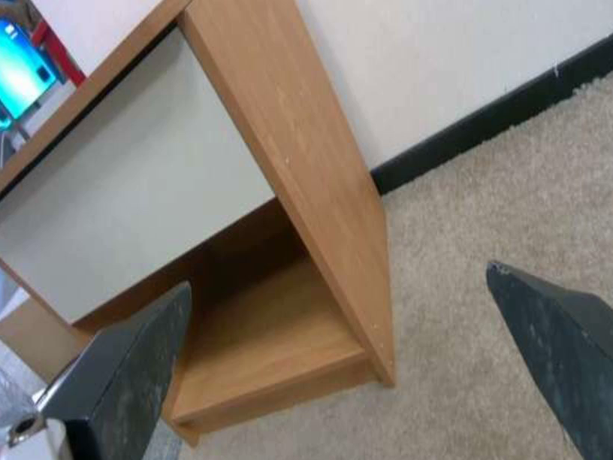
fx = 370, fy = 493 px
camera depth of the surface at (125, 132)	14.9 in
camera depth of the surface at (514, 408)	16.9 in
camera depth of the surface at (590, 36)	26.0 in
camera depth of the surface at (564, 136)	24.9 in
